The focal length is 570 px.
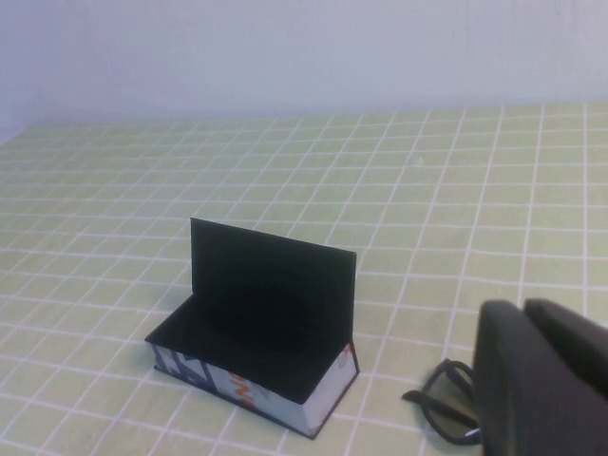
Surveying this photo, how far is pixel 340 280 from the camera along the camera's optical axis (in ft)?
1.40

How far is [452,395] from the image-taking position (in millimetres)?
424

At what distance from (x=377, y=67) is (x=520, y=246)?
39.0 centimetres

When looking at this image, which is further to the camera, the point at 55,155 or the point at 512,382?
the point at 55,155

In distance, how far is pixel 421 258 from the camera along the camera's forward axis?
0.56 m

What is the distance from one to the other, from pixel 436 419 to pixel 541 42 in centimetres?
52.1

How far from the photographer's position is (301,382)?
418 millimetres

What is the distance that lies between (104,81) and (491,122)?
0.69 m

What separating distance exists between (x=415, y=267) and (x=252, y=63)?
50.1 cm

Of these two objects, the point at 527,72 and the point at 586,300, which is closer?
the point at 586,300

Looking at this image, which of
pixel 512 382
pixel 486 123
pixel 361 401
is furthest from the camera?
pixel 486 123

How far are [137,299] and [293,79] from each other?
0.44 m

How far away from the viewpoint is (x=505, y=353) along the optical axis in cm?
9.0

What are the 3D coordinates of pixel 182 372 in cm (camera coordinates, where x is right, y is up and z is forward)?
(-10.1, -11.3, 49.1)

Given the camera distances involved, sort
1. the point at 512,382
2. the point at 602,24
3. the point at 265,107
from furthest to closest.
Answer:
the point at 265,107, the point at 602,24, the point at 512,382

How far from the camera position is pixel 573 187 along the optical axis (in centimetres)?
59.6

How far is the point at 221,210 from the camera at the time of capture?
0.74m

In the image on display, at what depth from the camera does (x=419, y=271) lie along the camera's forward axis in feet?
1.80

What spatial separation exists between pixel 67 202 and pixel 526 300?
2.219 ft

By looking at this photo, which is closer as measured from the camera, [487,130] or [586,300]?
[586,300]

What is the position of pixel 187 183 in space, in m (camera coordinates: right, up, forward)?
(-0.165, 0.082, 0.831)

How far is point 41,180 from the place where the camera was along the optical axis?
38.18 inches

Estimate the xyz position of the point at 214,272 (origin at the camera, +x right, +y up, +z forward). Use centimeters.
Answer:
(-7.6, -2.8, 50.0)
